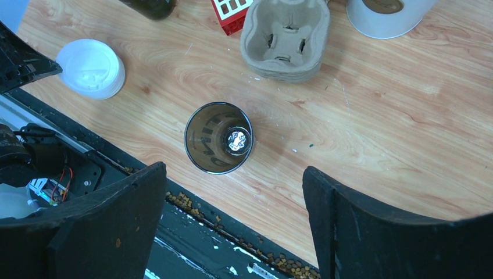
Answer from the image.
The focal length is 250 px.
Operator: In which direction and by how much should the end effector translate sideways to align with the white sip lid seen at [93, 74] in inches?
Robot: 9.8 inches left
Operator: how much further forward from the fingertips to the white sip lid seen at [93, 74]
In inches, please.
Robot: 10.5 inches
Operator: what sideways move puts the gripper in line with the cup seen at [220, 139] in inches?
Robot: 1.3 inches left
Operator: How far does the hand need to go straight ahead to be even with the cup seen at [220, 139] in inches?
Robot: 6.5 inches
